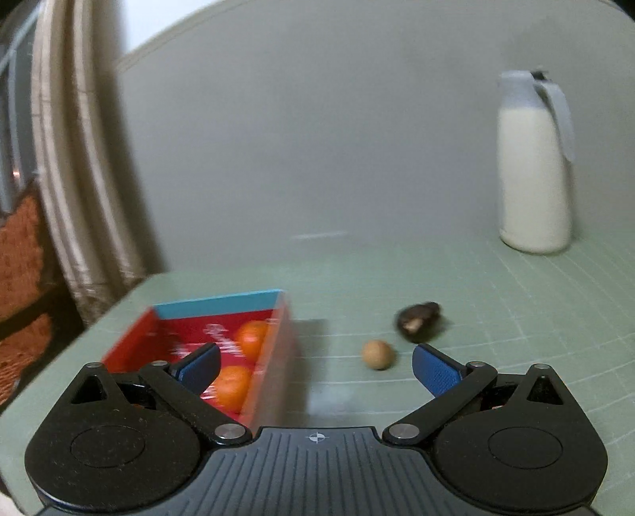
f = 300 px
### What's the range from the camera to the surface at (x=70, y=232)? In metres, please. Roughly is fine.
0.50 m

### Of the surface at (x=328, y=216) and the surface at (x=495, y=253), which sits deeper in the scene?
the surface at (x=328, y=216)

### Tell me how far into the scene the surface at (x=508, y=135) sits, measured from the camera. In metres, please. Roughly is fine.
0.32 m

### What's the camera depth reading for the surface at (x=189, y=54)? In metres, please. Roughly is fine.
0.45 m

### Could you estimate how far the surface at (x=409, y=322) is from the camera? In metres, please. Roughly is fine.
0.26 m

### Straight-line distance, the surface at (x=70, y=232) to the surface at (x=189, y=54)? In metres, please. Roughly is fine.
0.47 m

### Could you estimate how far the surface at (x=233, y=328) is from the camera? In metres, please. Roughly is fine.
0.31 m

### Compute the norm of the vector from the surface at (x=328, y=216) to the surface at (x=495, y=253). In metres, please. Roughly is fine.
0.30 m

